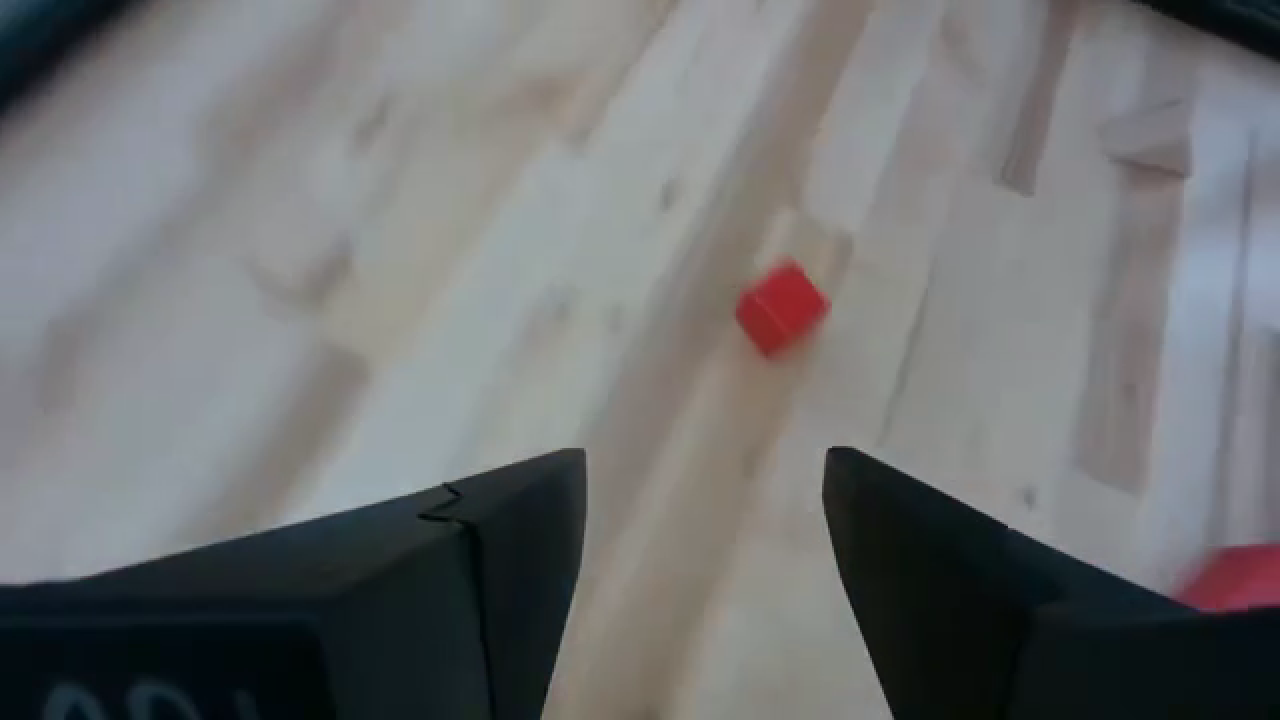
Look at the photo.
Quick check: width of the small red cube @ [785, 307]? Report lengths in m. Answer in a sentence.
Answer: Edge to edge, the small red cube @ [785, 307] spans 0.038 m.
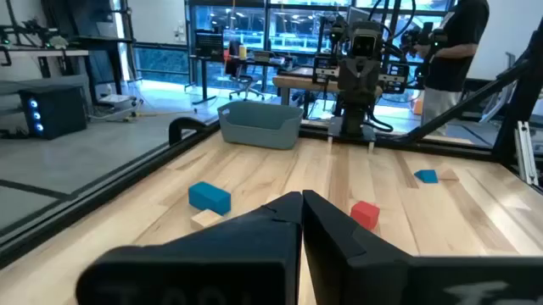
Quick check: width of the blue block @ [208, 197]? Report lengths in m. Answer in a sentence.
Answer: Edge to edge, the blue block @ [208, 197] spans 0.036 m.
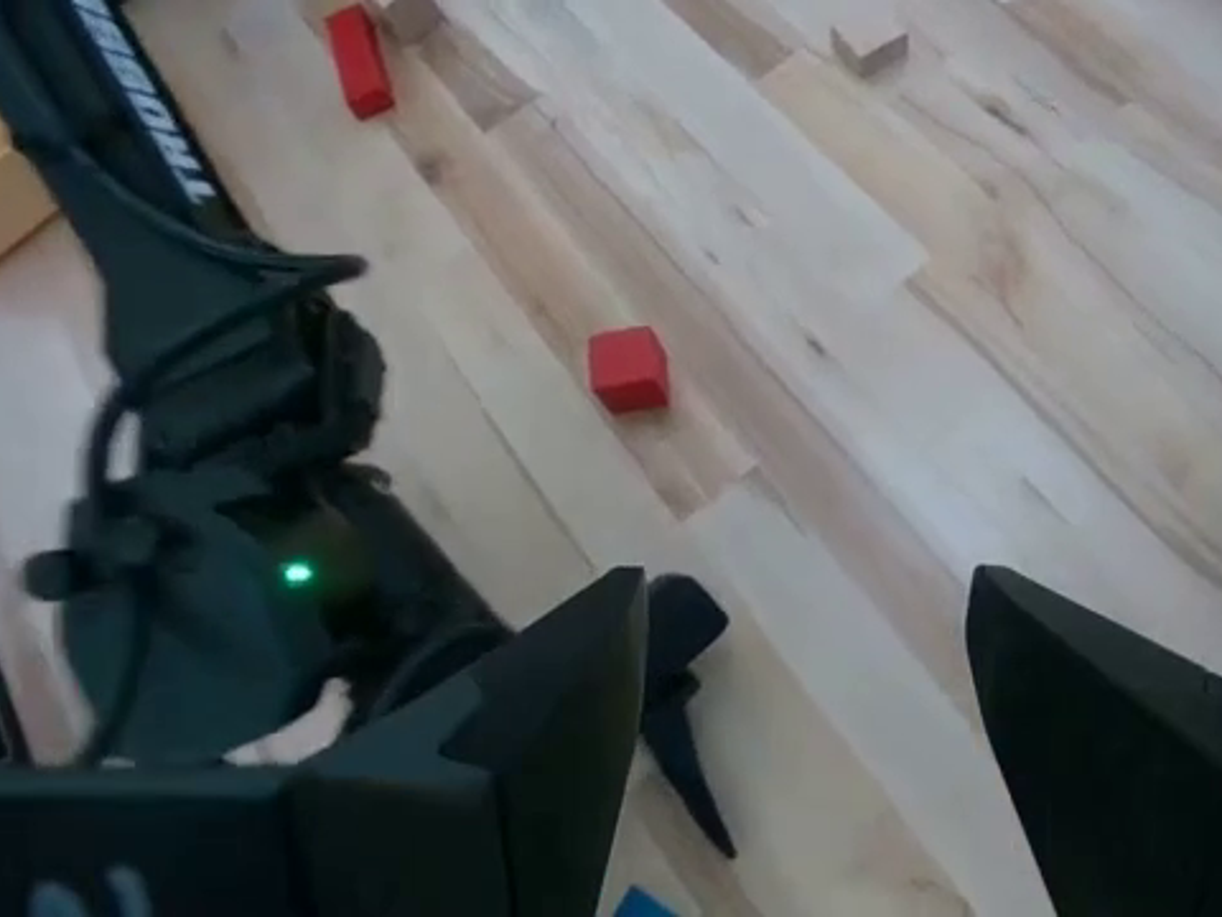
Quick check: width of the red block @ [627, 352]? Report lengths in m. Answer in a sentence.
Answer: Edge to edge, the red block @ [627, 352] spans 0.034 m.
